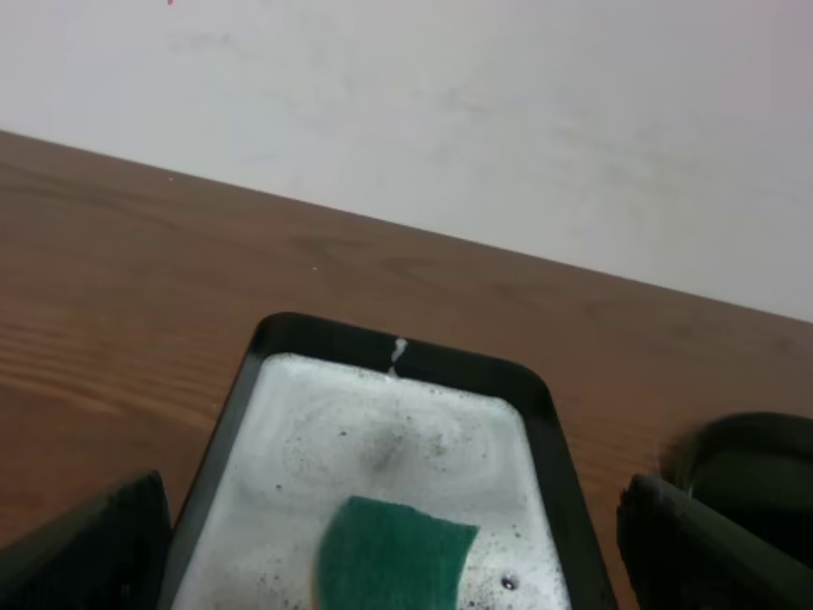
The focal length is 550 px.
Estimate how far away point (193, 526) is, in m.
0.237
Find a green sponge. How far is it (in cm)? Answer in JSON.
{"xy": [393, 551], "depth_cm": 23.3}
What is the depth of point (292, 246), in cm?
50.0
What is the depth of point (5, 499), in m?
0.240
